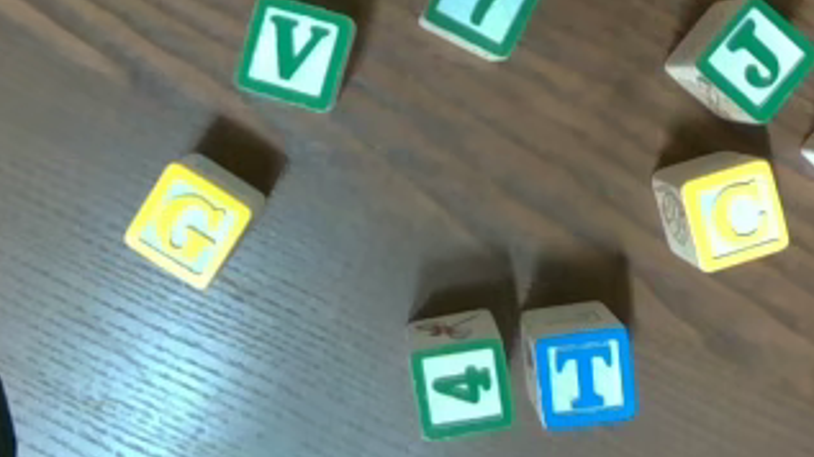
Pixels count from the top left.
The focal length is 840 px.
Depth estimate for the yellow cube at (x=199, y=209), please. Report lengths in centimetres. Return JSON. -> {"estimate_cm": 26}
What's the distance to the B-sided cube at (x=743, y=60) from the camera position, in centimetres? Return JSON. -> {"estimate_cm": 26}
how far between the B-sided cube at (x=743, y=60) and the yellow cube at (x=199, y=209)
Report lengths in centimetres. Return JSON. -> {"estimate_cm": 17}
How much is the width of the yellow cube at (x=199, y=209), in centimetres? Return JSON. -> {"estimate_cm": 3}
